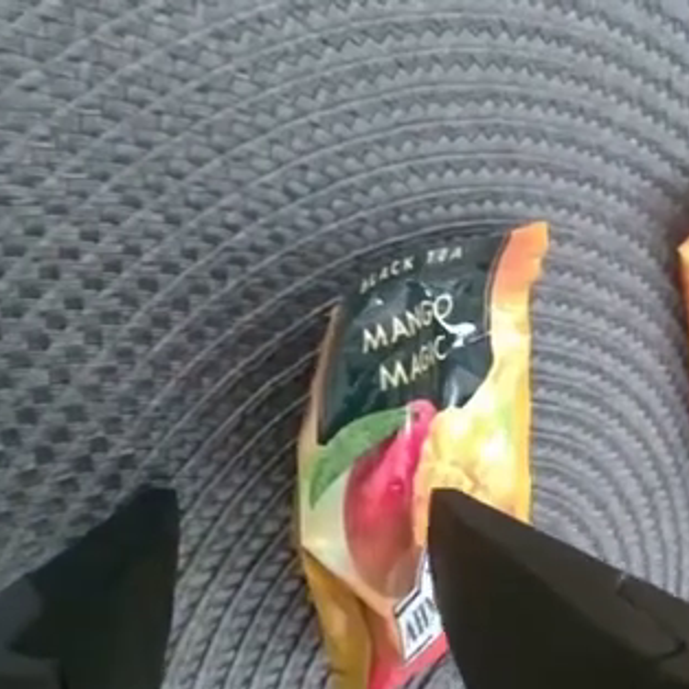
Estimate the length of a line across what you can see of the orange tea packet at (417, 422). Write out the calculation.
True span ≈ 6.8 cm
Edge pixels: (400, 684), (429, 244)
Span in the image = √((429 - 400)² + (684 - 244)²) = 441 px
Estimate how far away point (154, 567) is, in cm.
8.9
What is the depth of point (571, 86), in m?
0.123
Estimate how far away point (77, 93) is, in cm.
9.0
